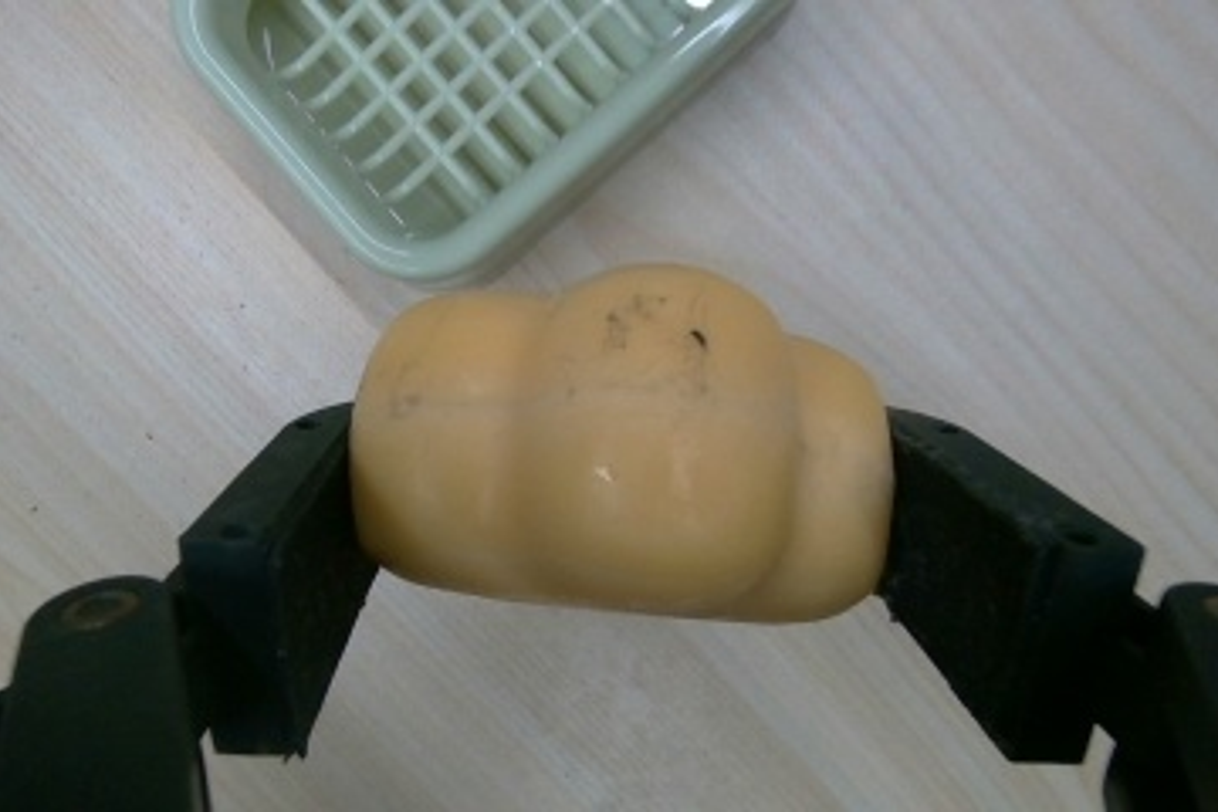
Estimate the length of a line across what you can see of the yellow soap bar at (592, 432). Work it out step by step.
Real size ≈ 6.1 cm
Opposite edges: (357, 409), (892, 462)
Size in the image = √((892 - 357)² + (462 - 409)²) = 538 px
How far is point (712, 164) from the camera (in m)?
0.172
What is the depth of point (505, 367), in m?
0.078
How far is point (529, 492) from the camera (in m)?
0.073
